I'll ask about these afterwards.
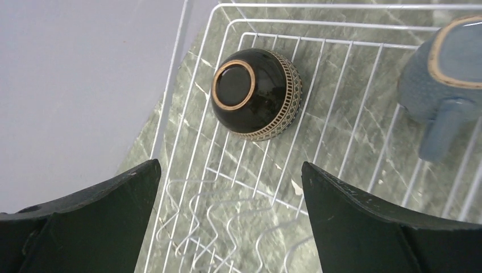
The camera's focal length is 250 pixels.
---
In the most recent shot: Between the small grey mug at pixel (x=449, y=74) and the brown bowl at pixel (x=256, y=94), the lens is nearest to the small grey mug.
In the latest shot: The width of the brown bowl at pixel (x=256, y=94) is 9.9 cm.
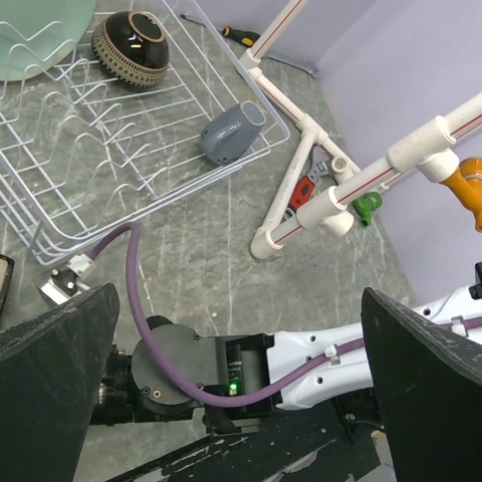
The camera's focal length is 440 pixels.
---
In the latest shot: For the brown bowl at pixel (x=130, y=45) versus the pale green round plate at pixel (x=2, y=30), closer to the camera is the pale green round plate.
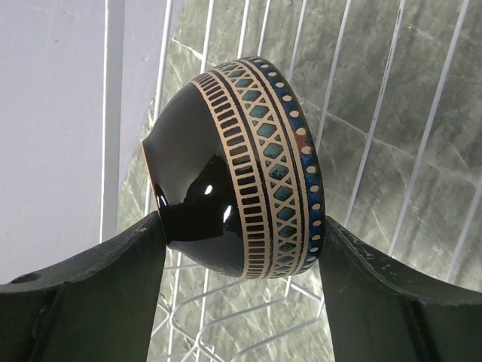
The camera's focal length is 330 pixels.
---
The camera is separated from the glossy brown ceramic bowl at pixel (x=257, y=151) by 11.5 cm.
